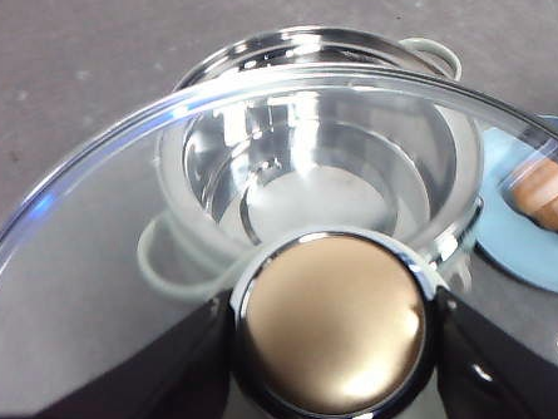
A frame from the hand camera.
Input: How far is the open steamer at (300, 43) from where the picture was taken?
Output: Around 18.9 in.
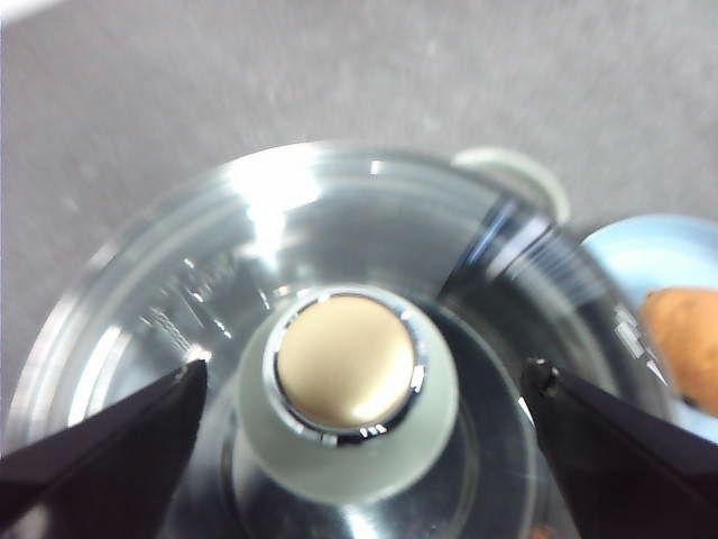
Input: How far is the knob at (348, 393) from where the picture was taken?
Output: Around 5.4 in.
